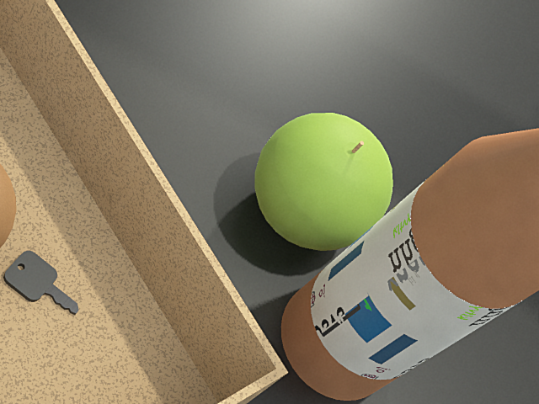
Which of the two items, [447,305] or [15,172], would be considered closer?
[447,305]

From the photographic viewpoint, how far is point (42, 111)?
2.139 ft

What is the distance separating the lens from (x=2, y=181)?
559 millimetres

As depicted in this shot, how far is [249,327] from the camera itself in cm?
56.6

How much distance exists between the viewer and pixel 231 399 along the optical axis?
543mm

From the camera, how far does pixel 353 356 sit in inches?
23.96

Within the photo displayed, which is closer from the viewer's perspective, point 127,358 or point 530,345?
point 127,358

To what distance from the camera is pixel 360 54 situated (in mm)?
789

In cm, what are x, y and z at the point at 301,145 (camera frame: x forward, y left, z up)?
(64.2, -1.8, 3.3)

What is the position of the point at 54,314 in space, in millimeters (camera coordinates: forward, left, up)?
(602, 116, -61)

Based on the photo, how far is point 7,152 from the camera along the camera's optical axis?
634mm

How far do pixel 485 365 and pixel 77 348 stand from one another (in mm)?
268

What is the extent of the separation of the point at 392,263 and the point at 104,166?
0.174 meters

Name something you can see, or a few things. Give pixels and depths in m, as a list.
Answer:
- key [37,281]: 0.602 m

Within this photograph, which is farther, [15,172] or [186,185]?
[186,185]

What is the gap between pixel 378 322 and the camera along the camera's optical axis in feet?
1.895

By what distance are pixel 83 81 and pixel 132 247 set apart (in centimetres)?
9.7

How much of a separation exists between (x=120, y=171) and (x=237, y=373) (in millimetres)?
126
